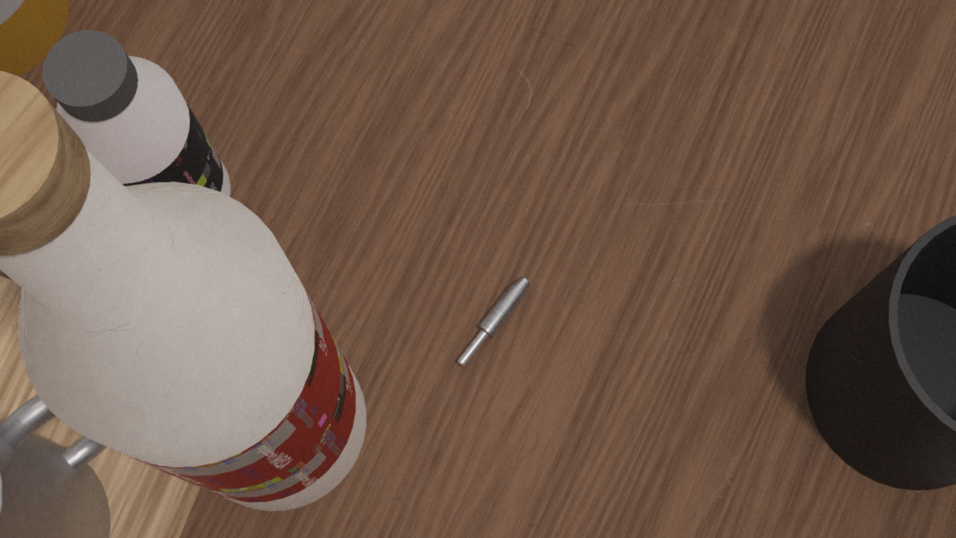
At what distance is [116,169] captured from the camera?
431 millimetres

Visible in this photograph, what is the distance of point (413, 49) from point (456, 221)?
89 mm

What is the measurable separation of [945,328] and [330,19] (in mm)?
315

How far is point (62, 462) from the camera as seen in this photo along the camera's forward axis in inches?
17.52

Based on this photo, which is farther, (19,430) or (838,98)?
(838,98)

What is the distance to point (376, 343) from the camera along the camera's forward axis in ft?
1.638

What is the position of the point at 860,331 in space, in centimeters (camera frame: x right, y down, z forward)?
(14.1, 2.3, 42.1)

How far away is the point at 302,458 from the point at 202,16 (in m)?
0.252

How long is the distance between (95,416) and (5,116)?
11.0 centimetres

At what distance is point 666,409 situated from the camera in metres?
0.489

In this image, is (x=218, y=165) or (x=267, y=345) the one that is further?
(x=218, y=165)

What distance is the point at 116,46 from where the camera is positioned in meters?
0.405

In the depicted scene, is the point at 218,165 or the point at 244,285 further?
the point at 218,165

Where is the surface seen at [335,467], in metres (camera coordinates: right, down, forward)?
(-0.057, 0.079, 0.452)

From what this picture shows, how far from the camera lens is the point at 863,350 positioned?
41.5 centimetres

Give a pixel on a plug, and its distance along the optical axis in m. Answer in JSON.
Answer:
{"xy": [497, 317], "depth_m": 0.493}

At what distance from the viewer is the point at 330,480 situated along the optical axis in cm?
46.1

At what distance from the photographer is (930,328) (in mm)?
494
